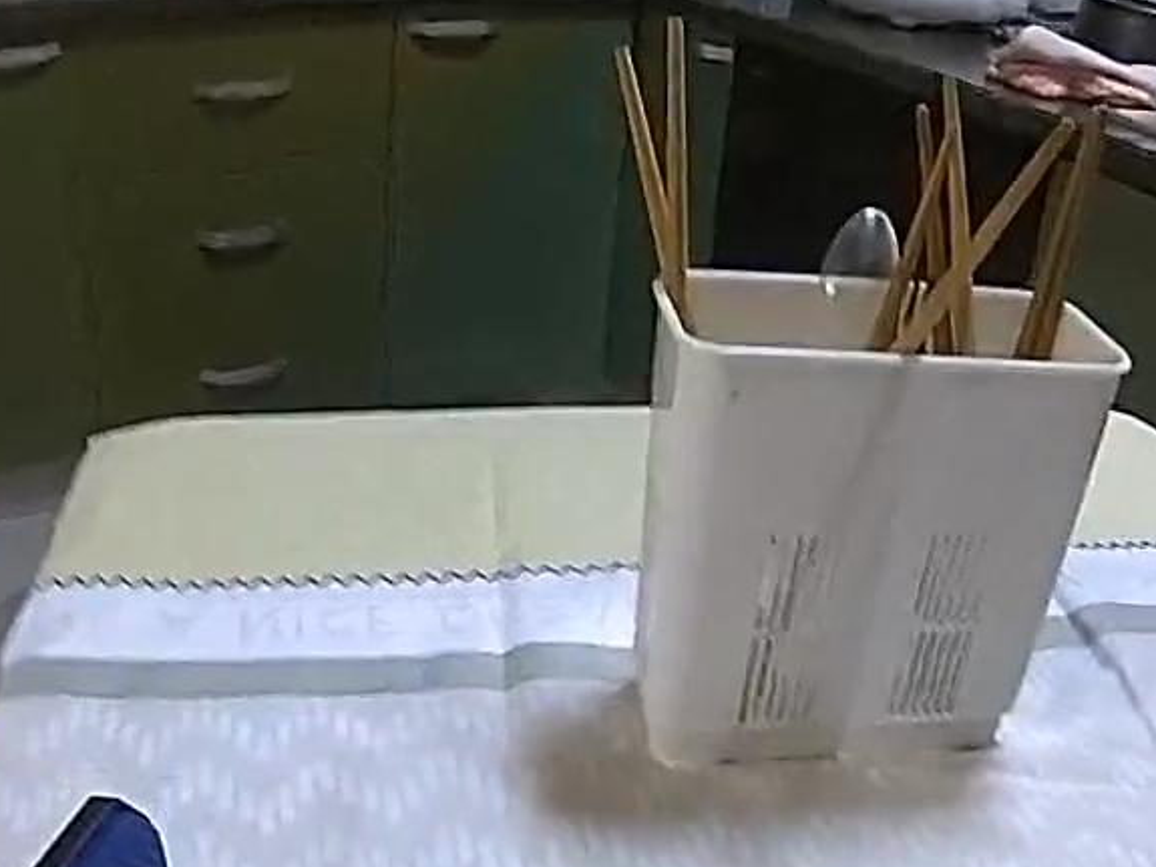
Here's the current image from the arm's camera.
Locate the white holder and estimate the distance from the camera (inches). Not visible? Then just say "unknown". column 875, row 542, 15 in
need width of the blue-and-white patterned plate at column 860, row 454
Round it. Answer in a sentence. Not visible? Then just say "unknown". unknown
